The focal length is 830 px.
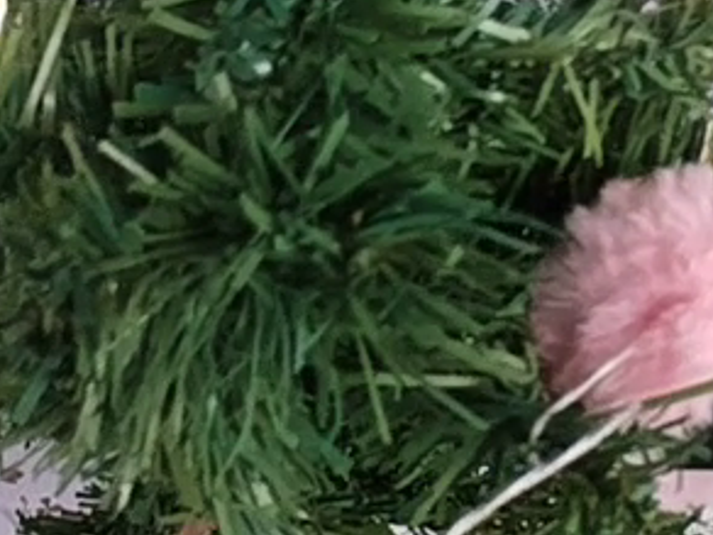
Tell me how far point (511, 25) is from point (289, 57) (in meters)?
0.043

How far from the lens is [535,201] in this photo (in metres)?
0.156

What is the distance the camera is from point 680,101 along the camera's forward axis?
0.148m

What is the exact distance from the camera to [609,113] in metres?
0.151

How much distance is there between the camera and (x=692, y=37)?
14.0 centimetres

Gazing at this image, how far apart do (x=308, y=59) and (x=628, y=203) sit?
57 mm

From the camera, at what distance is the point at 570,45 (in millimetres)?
143

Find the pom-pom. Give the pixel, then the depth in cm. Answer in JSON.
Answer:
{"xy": [667, 296], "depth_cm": 12.2}

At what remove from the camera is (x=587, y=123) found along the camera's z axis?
150 mm

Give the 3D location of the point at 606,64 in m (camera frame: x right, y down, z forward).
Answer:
(0.046, -0.037, 0.146)

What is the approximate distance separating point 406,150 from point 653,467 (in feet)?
0.214

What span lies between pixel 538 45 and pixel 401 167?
0.171 ft

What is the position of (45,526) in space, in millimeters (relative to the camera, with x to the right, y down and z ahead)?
(-94, 79, 233)

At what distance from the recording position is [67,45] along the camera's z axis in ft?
0.378

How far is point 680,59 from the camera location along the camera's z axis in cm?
14.3
